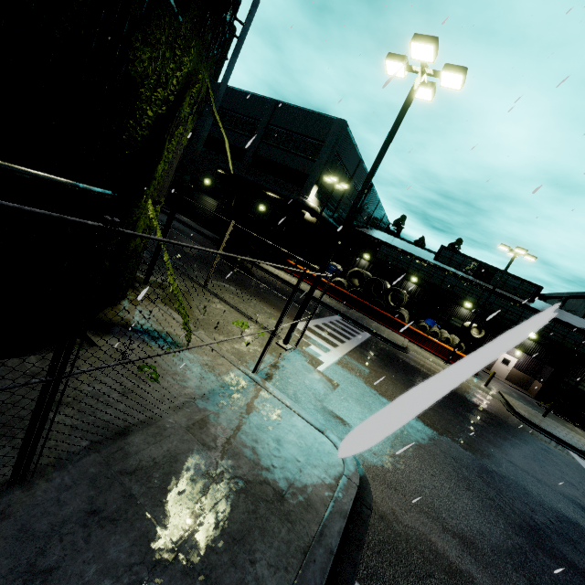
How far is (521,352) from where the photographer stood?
3059 centimetres

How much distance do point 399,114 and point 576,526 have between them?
43.8 ft

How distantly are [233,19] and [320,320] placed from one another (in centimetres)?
1386

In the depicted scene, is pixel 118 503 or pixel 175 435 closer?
pixel 118 503

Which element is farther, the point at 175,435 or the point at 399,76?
the point at 399,76

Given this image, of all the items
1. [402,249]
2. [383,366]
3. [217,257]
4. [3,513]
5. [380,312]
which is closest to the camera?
[3,513]

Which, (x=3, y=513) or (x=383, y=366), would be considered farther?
(x=383, y=366)

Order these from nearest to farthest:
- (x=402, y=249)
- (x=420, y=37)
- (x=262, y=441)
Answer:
(x=262, y=441)
(x=420, y=37)
(x=402, y=249)

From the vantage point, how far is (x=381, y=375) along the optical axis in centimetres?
1332

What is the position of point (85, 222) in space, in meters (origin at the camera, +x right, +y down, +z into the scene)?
(-1.69, -0.57, 2.39)

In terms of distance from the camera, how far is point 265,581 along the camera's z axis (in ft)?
10.9

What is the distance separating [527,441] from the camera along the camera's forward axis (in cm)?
1423

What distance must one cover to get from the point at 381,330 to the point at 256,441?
64.0ft

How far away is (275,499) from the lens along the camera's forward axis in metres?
4.36

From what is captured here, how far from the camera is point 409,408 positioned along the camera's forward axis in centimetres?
27

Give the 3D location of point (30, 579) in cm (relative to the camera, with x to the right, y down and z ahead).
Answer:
(-225, 246, 251)

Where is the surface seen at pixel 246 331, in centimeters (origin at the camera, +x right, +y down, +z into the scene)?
(-164, 138, 1037)

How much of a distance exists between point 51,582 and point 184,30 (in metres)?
7.29

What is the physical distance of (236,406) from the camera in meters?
5.97

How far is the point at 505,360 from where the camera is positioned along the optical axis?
31.2 meters

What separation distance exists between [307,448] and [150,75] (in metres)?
7.16

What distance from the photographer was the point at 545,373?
28969 mm

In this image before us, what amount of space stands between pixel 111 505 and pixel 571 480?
16.9 m
